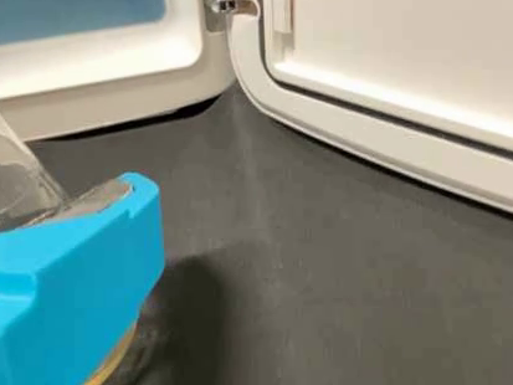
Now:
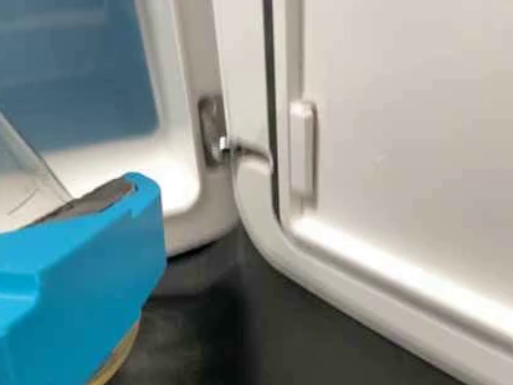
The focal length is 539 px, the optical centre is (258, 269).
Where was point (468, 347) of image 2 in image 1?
[407, 136]
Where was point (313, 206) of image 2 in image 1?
[292, 43]
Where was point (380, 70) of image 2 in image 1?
out of view
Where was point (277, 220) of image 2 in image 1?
[264, 65]
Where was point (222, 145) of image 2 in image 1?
[220, 2]
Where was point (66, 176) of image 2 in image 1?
[89, 49]
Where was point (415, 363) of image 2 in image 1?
[371, 165]
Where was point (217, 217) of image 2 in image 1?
[216, 77]
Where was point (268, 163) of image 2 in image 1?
[256, 10]
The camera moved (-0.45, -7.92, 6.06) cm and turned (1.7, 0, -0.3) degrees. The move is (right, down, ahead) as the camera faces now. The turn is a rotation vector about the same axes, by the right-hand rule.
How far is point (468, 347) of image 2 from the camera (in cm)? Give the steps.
In image 1: (407, 136)
Lens distortion: small
With the camera's turn undone = (407, 136) rotated by (-1.7, 0, 0.3) degrees = (407, 154)
Parallax in y = 154 − 347 = -193 px
Pixels from centre = 154 − 269 = -115 px
Depth = (focal length × move down − pixels from centre × move ahead) / parallax = (539 × (-7.92) − (-115) × 6.06) / (-193) = (-4268.88 − (-696.9)) / (-193) = -3571.98 / (-193) = 18.5 cm
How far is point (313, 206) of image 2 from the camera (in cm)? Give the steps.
In image 1: (292, 43)
Lens distortion: small
With the camera's turn undone = (292, 43) rotated by (-1.7, 0, 0.3) degrees = (293, 62)
Parallax in y = 62 − 206 = -144 px
Pixels from centre = 62 − 269 = -207 px
Depth = (focal length × move down − pixels from centre × move ahead) / parallax = (539 × (-7.92) − (-207) × 6.06) / (-144) = (-4268.88 − (-1254.42)) / (-144) = -3014.46 / (-144) = 20.9 cm
